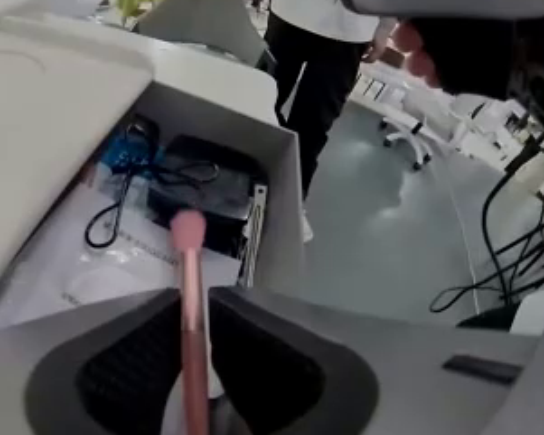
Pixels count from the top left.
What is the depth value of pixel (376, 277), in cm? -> 137.5 cm
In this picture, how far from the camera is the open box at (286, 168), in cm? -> 18.3 cm
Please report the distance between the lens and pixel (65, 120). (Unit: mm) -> 98 mm
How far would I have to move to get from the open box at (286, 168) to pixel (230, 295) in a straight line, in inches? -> 3.9 in
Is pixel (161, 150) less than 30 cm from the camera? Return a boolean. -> true
